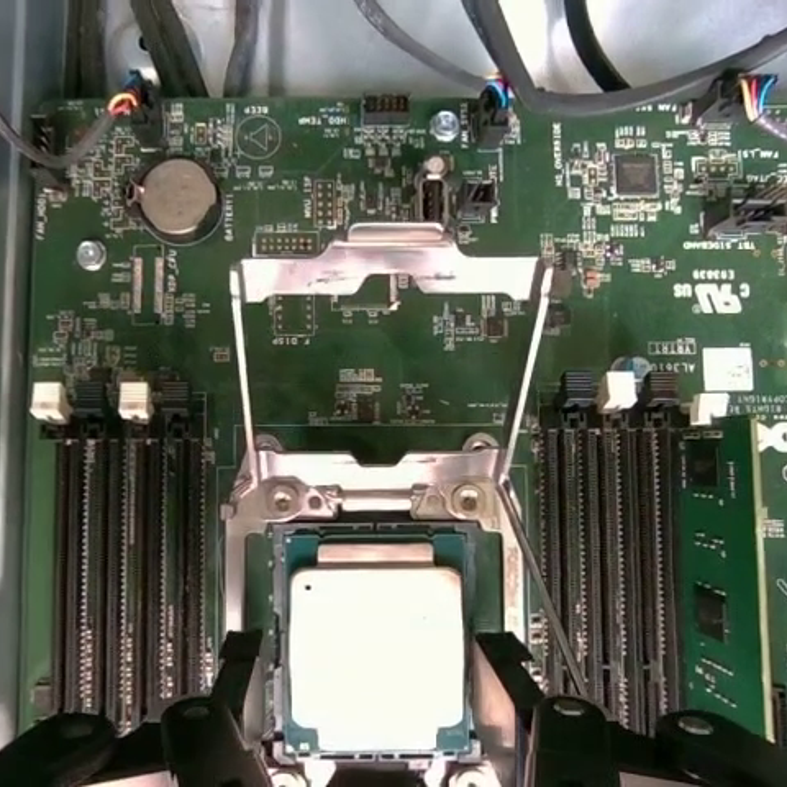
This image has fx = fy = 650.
Does a leftward nudge carry the chip @ (635, 171) toward the centre or away from the centre of the image? -> toward the centre
Want the chip @ (635, 171) closer to the image centre? Push it from which side, right or left? -> right
Looking at a transparency of this image from the side where it reads correctly, is the green motherboard @ (697, 241) to the right or left? -> right
